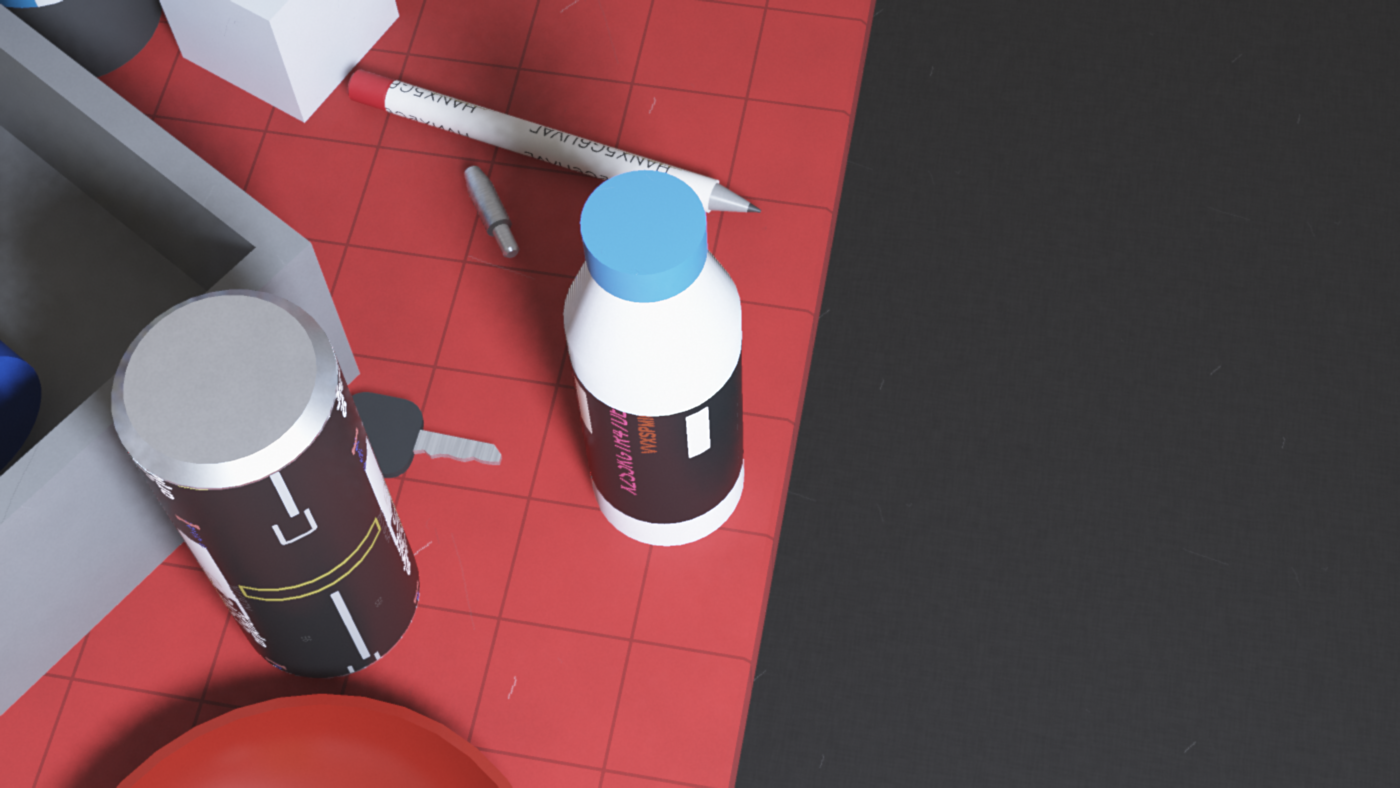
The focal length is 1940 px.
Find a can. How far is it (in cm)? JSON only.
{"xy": [269, 478], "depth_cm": 44.6}
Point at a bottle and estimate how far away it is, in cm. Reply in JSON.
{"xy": [656, 361], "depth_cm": 48.4}
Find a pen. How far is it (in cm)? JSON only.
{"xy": [527, 137], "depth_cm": 63.4}
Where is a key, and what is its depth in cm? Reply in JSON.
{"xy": [408, 437], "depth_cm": 59.0}
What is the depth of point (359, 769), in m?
0.531
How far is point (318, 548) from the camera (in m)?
0.484
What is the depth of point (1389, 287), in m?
1.374
